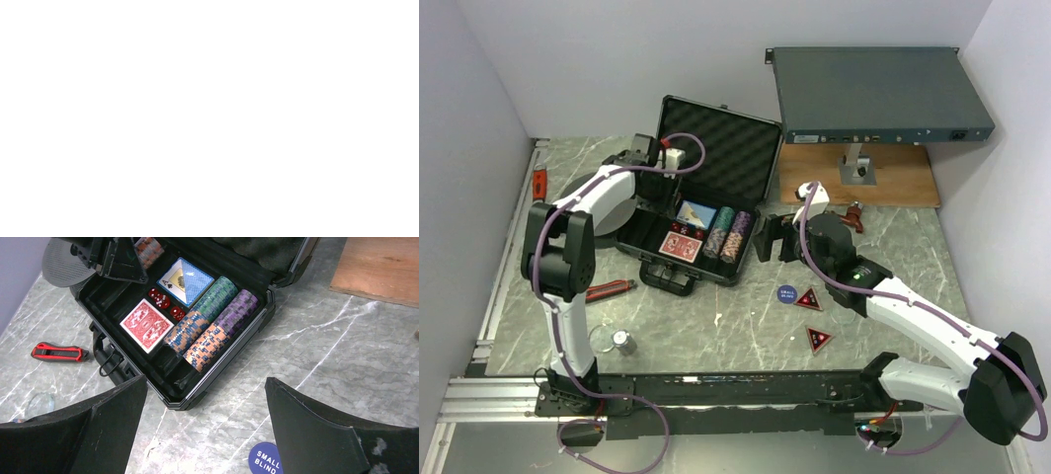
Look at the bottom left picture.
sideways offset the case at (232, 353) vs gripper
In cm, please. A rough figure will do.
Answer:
Right by 3 centimeters.
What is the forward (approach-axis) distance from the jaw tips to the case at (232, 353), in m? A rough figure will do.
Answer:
Approx. 0.11 meters.
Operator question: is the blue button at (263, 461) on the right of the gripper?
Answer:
Yes.
